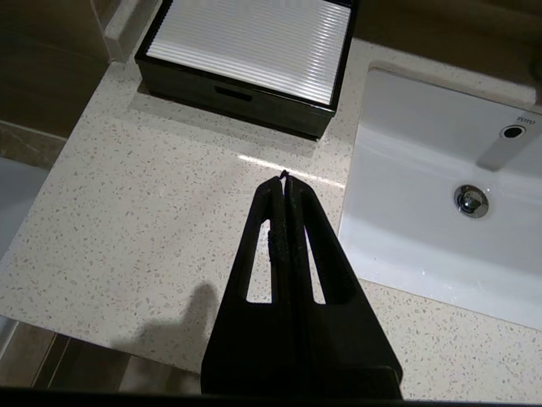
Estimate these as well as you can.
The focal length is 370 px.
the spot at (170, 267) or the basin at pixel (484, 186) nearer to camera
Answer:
spot at (170, 267)
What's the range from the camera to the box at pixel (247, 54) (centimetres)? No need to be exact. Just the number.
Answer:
39
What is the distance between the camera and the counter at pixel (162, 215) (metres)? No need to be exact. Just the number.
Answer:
0.38
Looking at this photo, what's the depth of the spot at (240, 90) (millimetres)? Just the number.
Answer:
375
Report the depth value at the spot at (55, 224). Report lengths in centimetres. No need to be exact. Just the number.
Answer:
36
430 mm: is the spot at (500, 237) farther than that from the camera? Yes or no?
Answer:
Yes.
